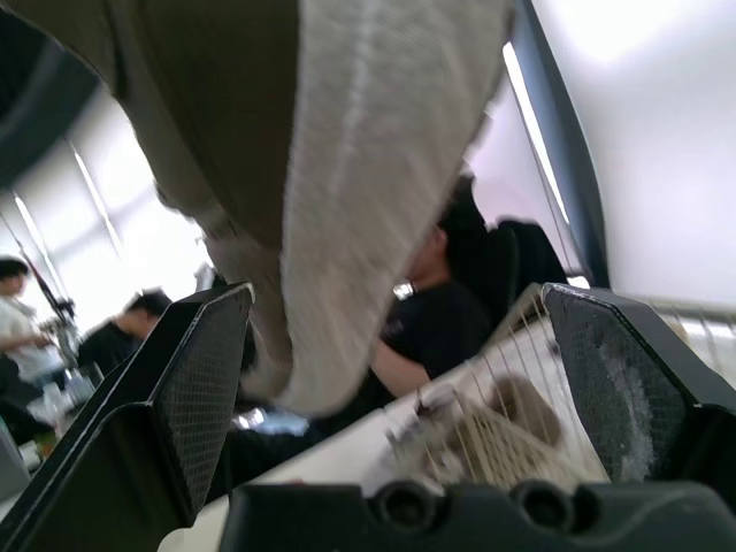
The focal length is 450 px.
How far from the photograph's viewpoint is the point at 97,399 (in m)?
0.063

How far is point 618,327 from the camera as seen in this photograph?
0.076 metres

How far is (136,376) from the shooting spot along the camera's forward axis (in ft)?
0.214

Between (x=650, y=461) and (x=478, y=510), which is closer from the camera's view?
(x=478, y=510)

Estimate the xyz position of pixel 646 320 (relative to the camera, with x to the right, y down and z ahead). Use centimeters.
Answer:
(4.7, 0.8, 7.5)

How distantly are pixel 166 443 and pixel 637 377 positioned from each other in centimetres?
7.3

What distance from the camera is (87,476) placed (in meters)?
0.056

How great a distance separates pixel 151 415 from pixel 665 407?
0.073 meters

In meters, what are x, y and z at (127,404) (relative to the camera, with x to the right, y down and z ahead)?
(-0.033, 0.018, 0.060)

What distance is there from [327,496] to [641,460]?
5.3 cm

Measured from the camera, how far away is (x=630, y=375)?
7.2cm

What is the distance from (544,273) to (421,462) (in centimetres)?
68.9

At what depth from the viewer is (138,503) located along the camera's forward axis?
6.4 cm

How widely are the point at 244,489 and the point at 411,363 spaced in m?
0.941

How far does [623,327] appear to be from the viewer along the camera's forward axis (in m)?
0.074

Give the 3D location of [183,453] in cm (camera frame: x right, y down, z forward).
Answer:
(-2.8, 2.7, 6.8)

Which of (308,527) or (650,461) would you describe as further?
(650,461)

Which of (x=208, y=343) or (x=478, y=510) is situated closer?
(x=478, y=510)

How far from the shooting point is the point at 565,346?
9.7cm

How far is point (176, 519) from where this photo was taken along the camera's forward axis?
73 millimetres
